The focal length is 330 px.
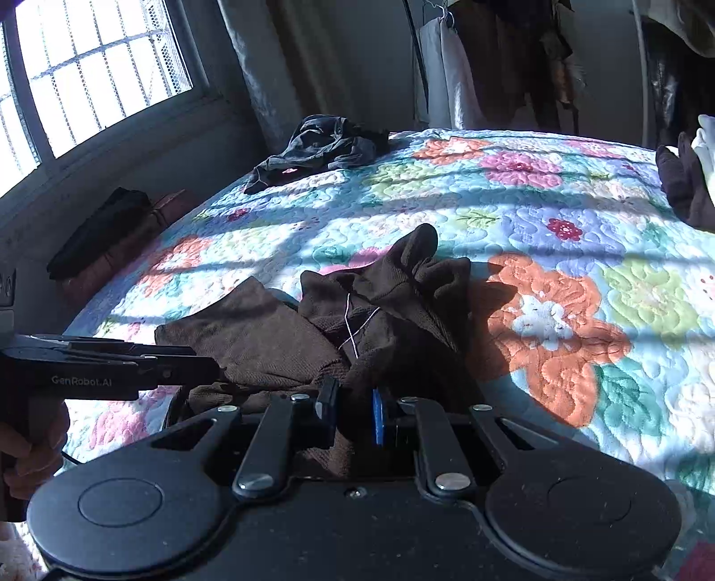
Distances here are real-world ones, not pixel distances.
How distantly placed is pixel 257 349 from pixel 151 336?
0.734 feet

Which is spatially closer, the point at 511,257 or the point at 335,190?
the point at 511,257

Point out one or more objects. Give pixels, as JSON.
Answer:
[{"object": "window", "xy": [90, 76]}]

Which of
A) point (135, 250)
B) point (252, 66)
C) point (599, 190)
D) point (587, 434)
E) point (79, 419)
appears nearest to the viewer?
point (587, 434)

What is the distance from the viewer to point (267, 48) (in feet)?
2.88

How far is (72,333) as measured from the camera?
1.552 ft

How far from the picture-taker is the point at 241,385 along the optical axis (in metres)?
0.23

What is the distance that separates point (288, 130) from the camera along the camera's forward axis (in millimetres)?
1083

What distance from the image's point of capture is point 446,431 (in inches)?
2.95

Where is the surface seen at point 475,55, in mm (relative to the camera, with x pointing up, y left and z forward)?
(770, -368, 738)

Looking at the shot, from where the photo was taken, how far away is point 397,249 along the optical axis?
0.32 m

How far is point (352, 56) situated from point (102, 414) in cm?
142.5

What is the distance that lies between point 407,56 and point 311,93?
1.319ft

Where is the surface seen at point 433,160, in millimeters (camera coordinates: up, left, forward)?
(289, -155, 586)

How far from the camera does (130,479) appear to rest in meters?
0.05

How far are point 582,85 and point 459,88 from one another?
1.313 feet

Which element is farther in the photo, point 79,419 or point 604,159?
point 604,159

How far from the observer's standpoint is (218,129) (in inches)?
41.57
